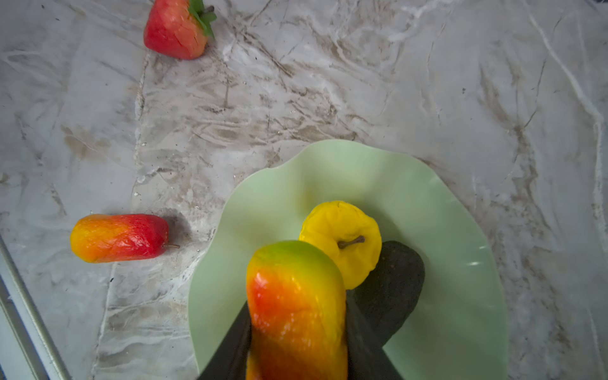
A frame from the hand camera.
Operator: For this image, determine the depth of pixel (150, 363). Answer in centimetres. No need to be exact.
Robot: 19 centimetres.
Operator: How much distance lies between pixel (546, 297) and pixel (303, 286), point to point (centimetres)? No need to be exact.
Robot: 29 centimetres.
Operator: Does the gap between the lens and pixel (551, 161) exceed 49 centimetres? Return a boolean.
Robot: False
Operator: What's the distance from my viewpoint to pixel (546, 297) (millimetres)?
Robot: 213 millimetres.
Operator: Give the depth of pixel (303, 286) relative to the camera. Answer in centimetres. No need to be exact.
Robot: 7 centimetres.
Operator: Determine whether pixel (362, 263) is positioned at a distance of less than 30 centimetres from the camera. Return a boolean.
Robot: True
